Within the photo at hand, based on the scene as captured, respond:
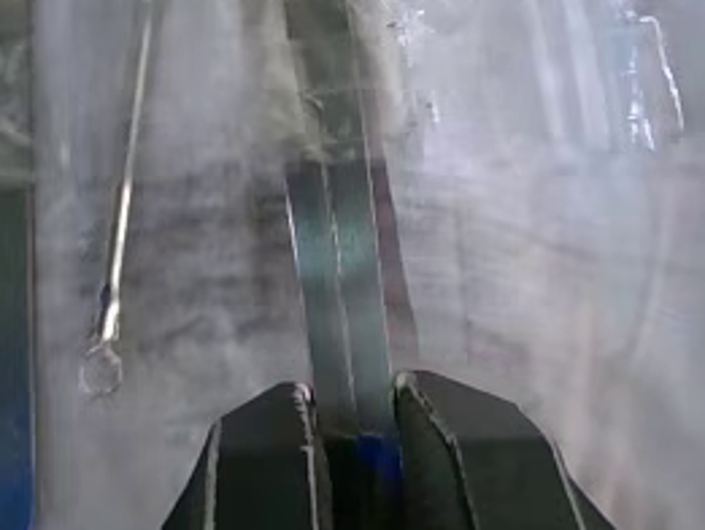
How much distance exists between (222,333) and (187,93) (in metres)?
0.027

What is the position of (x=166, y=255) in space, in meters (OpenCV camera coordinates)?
(-0.020, -0.001, 0.111)

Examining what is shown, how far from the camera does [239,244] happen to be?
0.112m

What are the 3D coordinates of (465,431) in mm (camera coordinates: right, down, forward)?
(9, 13, 84)

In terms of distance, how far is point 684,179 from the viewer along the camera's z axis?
0.121 meters

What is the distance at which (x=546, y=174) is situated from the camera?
0.119 meters

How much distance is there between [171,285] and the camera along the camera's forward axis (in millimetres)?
111

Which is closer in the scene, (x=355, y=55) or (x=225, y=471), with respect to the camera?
(x=225, y=471)

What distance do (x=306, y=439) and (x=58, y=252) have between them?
0.040m

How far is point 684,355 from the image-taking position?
0.390 ft

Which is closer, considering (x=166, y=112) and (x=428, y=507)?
(x=428, y=507)

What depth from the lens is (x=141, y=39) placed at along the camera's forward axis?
0.116m

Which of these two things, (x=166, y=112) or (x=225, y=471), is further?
(x=166, y=112)

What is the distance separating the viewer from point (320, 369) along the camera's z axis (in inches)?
4.18

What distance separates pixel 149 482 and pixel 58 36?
0.049m

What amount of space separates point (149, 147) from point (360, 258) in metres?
0.026

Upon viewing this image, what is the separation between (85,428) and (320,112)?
42mm

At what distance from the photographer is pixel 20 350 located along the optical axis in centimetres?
10.9

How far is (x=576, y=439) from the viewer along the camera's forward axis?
4.59 inches

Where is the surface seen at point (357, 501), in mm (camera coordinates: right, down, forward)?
(0, 22, 97)
